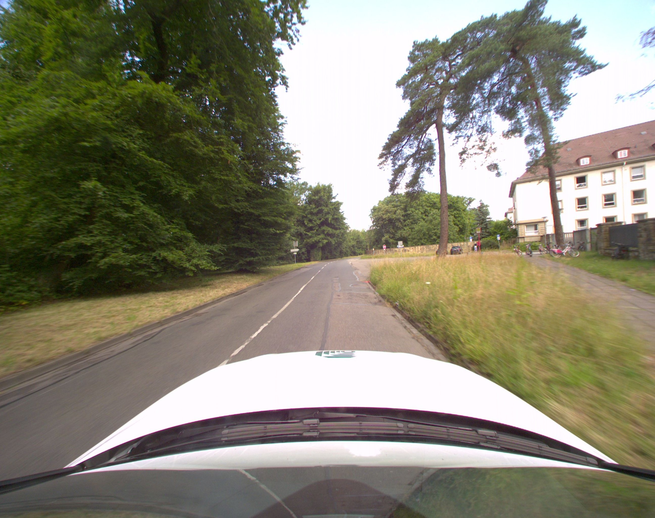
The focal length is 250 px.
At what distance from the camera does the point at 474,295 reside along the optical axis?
4.34 m

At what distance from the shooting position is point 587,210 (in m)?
39.3

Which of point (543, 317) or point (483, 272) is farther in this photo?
point (483, 272)

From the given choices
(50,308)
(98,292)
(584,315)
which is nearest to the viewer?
(584,315)

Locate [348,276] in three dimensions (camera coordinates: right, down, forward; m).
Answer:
(1.08, 1.21, 16.30)

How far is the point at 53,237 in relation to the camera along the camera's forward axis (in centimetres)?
945

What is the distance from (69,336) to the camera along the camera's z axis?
16.7 ft

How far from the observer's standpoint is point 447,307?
420 centimetres

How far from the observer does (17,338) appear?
488 centimetres

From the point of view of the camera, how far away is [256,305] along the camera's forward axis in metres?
8.12

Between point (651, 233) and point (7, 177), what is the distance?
26130 mm

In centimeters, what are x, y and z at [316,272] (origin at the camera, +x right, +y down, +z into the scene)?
(-131, 124, 2009)

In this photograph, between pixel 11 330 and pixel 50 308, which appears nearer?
pixel 11 330

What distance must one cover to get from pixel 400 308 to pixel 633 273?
8.01 meters

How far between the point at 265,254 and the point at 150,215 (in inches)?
430

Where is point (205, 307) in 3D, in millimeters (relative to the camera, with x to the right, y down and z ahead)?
(-4572, 1801, 8865)

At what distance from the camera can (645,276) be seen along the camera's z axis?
6451mm

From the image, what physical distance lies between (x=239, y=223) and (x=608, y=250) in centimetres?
2584

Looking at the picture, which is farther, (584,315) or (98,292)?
(98,292)

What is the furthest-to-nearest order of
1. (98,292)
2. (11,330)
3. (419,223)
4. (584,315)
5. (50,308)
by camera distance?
(419,223), (98,292), (50,308), (11,330), (584,315)

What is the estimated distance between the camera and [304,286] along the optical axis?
12.1m

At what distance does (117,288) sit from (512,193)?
225 ft

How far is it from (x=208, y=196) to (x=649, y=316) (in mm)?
14391
